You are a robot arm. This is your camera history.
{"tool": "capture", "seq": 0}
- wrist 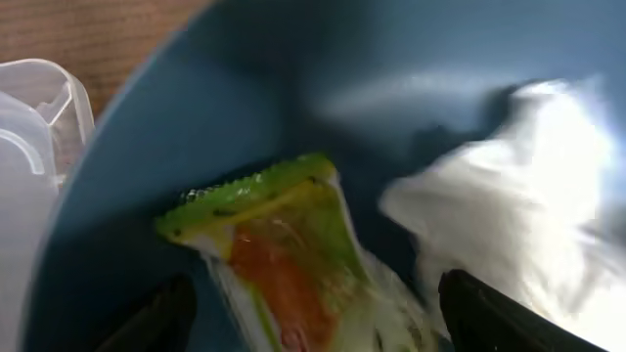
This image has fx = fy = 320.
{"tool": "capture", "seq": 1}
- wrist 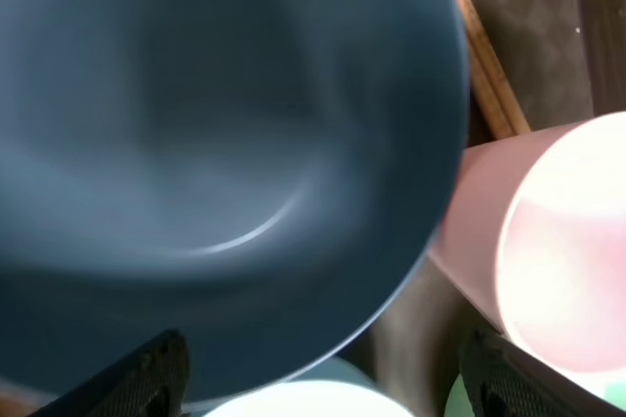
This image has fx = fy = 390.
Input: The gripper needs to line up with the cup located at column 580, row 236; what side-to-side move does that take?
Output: 9.7 centimeters to the right
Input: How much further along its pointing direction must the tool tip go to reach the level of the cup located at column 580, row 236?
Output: roughly 5.3 centimeters
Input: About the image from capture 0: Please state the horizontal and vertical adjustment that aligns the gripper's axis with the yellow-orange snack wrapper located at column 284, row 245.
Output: 0.8 centimeters to the left, then 1.2 centimeters up
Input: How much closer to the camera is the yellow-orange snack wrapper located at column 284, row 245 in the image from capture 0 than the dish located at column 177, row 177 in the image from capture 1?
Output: 6.3 centimeters
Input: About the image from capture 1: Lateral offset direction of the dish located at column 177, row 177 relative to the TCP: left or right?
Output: left
